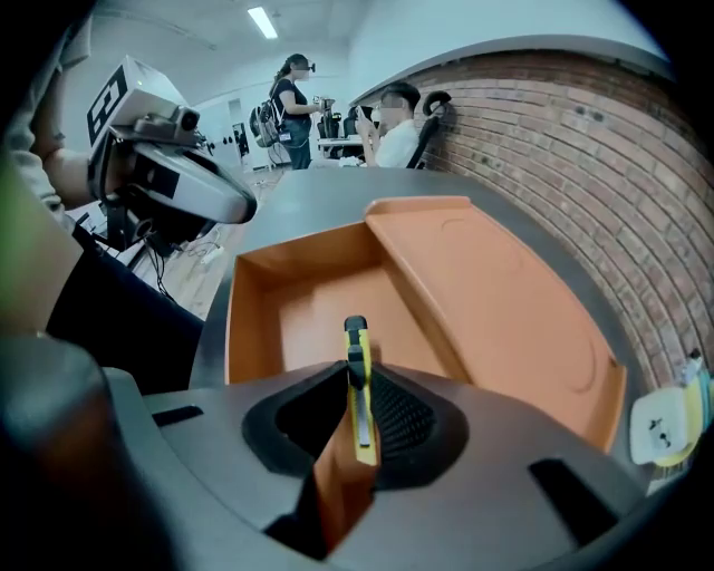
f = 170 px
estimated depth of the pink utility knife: Can't see any pink utility knife
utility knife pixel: (358, 390)
